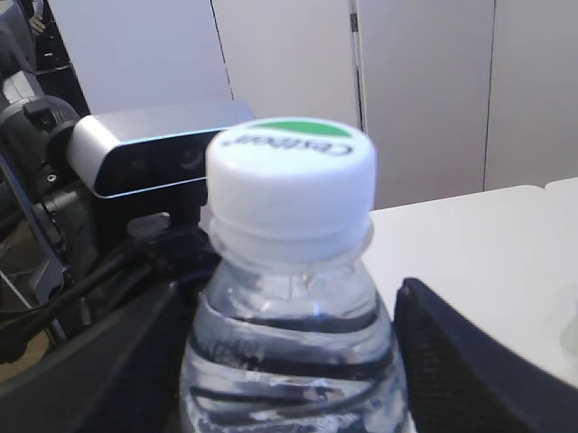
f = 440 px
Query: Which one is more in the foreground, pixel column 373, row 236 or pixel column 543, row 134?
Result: Pixel column 373, row 236
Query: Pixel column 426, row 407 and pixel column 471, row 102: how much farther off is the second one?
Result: 1.321 m
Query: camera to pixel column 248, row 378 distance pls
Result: 0.090 m
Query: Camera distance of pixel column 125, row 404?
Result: 0.080 m
